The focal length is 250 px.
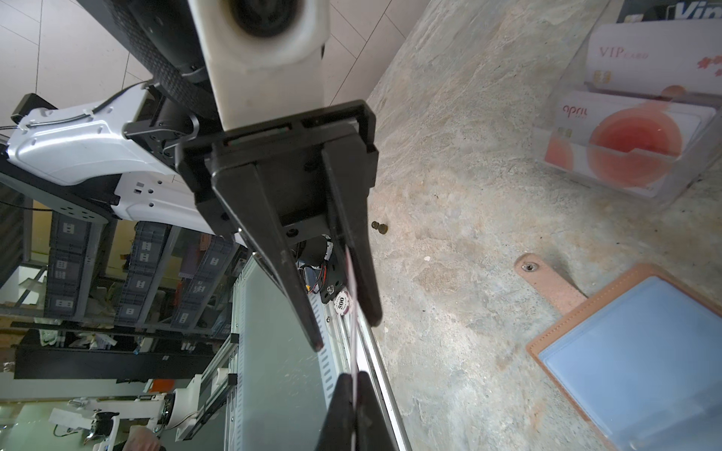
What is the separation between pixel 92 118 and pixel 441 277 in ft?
1.301

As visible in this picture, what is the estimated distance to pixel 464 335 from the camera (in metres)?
0.277

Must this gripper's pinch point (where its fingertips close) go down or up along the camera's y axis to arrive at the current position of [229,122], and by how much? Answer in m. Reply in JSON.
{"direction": "up", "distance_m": 0.101}

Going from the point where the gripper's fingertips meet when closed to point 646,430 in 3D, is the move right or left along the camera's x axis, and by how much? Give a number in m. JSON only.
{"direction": "right", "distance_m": 0.197}

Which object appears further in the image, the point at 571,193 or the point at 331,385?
the point at 331,385

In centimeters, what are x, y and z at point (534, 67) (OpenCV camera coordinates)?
(22.0, -19.1, 30.2)

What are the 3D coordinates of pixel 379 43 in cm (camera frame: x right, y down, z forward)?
(7.1, -43.0, 59.5)

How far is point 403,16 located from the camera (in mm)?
570

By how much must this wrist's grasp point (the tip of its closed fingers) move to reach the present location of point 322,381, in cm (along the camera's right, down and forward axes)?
(-4.8, 17.4, 33.6)

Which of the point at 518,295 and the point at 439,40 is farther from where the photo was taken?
the point at 439,40

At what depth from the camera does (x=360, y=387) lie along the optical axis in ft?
0.275

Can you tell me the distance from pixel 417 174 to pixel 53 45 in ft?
2.374

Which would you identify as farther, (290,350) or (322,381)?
(290,350)

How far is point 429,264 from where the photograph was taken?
1.106 ft

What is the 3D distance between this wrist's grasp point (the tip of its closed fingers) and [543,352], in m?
0.212

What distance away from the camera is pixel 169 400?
0.848m

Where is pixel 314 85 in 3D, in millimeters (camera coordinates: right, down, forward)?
(-16, -65, 115)

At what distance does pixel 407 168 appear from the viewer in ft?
1.395

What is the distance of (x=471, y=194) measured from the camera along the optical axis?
0.318m

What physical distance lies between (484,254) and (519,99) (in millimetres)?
183

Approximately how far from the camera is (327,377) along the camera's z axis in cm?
42.2

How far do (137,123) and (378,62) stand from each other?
56.4 cm

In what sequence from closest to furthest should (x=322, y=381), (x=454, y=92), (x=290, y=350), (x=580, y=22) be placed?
(x=580, y=22) → (x=454, y=92) → (x=322, y=381) → (x=290, y=350)

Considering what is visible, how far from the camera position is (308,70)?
4.22 inches

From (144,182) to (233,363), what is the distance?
0.609m

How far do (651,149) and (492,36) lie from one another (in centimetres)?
28.3

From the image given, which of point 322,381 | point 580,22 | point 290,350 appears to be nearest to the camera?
point 580,22
